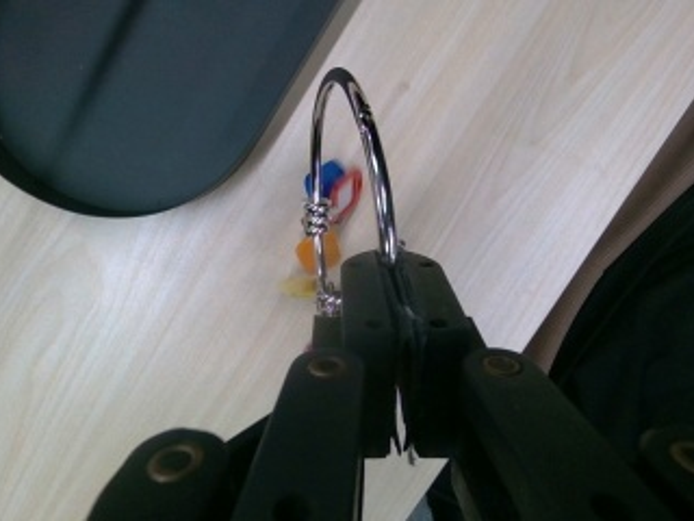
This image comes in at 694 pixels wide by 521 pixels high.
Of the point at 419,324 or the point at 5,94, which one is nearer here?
the point at 419,324

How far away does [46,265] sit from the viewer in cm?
25.2

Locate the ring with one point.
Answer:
(350,153)

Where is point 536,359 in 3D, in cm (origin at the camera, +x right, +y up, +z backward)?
(14.0, -7.3, -34.8)

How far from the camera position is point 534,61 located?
0.268m

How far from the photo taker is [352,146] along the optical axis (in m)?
0.263

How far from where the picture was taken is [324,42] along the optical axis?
0.828ft

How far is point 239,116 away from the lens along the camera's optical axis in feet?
0.831

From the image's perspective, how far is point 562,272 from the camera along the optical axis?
0.290m

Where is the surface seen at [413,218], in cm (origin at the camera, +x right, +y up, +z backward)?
(3.8, 2.5, -27.4)

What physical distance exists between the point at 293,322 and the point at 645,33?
26.5 centimetres

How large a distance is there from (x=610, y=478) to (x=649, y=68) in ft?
0.999

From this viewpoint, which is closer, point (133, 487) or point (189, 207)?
point (133, 487)

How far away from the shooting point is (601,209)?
0.287 meters

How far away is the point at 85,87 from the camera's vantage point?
9.45 inches

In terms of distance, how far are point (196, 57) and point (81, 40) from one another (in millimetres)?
57

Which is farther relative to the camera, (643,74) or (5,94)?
(643,74)

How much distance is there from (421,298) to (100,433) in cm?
25.6
